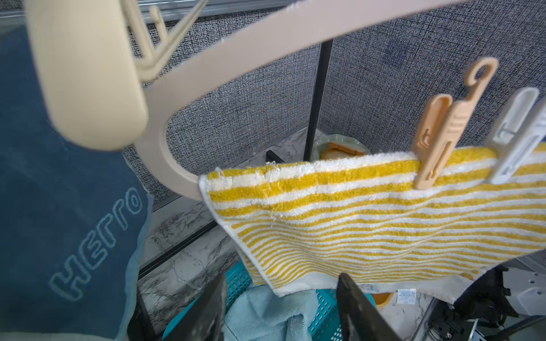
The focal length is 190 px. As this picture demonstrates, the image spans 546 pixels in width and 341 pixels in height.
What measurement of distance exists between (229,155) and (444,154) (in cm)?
68.0

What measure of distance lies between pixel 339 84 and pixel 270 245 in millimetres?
752

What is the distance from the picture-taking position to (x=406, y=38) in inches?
22.20

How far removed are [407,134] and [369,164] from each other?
669 millimetres

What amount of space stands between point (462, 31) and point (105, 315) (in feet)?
2.859

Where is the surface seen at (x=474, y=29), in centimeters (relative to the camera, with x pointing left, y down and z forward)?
(-47.4, -32.8, 46.2)

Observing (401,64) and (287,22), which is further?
(401,64)

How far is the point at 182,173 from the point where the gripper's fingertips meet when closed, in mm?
98

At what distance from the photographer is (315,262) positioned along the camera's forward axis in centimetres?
25.6

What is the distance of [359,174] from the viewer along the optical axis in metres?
0.146

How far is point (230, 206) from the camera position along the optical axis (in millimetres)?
156

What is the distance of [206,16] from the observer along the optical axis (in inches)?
18.82

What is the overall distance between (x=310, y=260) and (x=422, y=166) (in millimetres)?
170

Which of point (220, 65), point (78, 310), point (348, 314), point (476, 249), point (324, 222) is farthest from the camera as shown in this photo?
point (476, 249)

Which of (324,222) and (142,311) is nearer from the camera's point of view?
(324,222)

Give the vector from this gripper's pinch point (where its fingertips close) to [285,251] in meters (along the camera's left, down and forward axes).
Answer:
(-0.008, 0.037, 0.136)

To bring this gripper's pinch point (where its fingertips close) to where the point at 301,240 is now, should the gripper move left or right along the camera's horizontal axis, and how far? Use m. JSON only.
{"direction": "right", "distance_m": 0.024}

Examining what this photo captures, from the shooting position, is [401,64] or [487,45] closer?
[487,45]

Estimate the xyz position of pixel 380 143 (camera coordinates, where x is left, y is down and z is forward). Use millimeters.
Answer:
(-405, -115, 763)

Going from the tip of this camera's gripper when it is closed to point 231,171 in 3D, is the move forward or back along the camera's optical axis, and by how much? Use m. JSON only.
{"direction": "forward", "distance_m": 0.054}

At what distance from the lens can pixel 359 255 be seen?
23.5 centimetres

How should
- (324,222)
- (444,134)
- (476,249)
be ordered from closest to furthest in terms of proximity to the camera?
(444,134), (324,222), (476,249)

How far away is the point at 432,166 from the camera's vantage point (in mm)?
137

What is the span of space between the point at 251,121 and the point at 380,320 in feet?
2.344

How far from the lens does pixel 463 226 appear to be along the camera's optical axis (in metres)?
0.202

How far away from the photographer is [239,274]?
42.8 cm

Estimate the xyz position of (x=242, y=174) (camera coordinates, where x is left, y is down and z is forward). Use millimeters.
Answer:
(28, 0, 148)
